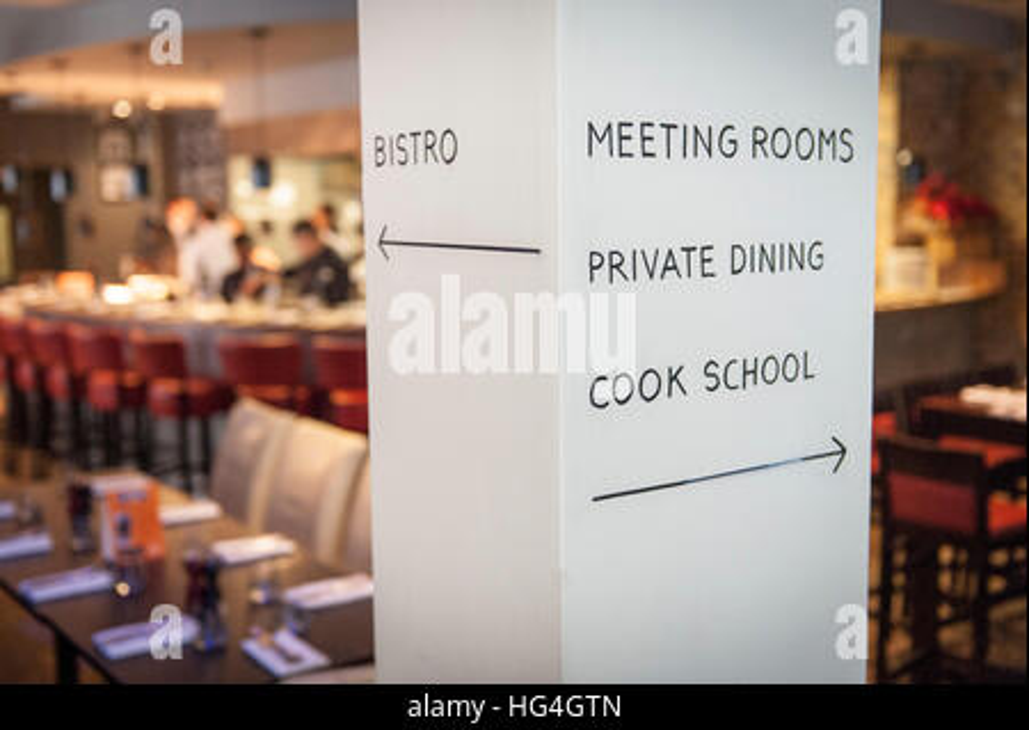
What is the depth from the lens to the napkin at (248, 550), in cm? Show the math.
Opposite edges: (211, 555), (296, 543)
Real size across the line of sight ≈ 24.0 cm
Size in pixels = √((296 − 211)² + (555 − 543)²) = 86 px
Focal length ≈ 1120 px
Distance from the camera = focal length × real size ÷ size in pixels = 1120 × 24.0 ÷ 86 = 312.6 cm
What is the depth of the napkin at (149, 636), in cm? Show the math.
Opposite edges: (95, 648), (197, 628)
Real size across the line of sight ≈ 22.8 cm
Size in pixels = √((197 − 95)² + (648 − 628)²) = 104 px
Distance from the camera = focal length × real size ÷ size in pixels = 1120 × 22.8 ÷ 104 = 245.5 cm
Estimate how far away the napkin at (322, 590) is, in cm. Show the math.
Opposite edges: (283, 601), (373, 584)
Real size across the line of sight ≈ 22.7 cm
Size in pixels = √((373 − 283)² + (601 − 584)²) = 92 px
Distance from the camera = focal length × real size ÷ size in pixels = 1120 × 22.7 ÷ 92 = 276.3 cm
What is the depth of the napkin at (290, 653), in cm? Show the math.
Opposite edges: (241, 643), (330, 663)
Real size across the line of sight ≈ 19.6 cm
Size in pixels = √((330 − 241)² + (663 − 643)²) = 91 px
Distance from the camera = focal length × real size ÷ size in pixels = 1120 × 19.6 ÷ 91 = 241.2 cm
